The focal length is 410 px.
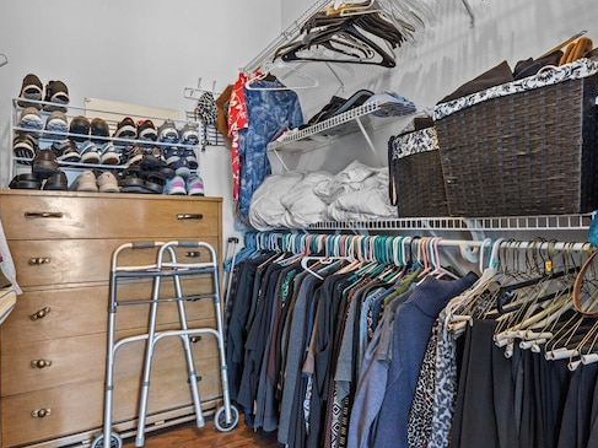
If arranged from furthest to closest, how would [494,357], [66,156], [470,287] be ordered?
1. [66,156]
2. [470,287]
3. [494,357]

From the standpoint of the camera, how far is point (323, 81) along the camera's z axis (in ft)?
8.19

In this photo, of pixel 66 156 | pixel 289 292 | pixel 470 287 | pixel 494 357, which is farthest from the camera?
pixel 66 156

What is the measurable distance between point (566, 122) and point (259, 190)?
159 centimetres

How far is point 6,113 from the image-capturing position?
7.10 ft

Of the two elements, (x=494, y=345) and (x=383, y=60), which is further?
(x=383, y=60)

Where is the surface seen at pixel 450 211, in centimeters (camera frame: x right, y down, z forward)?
(47, -4, 127)

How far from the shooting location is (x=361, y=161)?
2.11 m

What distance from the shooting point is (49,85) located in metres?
2.12

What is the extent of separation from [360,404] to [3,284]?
64.1 inches

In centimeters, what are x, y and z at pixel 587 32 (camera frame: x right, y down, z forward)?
(87, -58, 122)

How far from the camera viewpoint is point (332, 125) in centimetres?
185

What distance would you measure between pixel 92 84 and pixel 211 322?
59.9 inches

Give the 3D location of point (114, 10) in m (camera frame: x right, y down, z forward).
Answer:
(-1.08, -1.26, 2.44)

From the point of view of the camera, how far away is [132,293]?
6.57 ft

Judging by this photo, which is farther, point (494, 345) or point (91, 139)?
point (91, 139)

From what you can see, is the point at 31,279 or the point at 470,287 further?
the point at 31,279

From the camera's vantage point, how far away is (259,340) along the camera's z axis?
1846 millimetres

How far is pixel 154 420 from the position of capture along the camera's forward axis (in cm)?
203

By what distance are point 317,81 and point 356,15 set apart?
1028 millimetres

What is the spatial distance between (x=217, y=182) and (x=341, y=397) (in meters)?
1.76

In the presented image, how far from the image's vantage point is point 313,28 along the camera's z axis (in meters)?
1.64

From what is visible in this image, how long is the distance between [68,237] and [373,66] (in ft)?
5.57
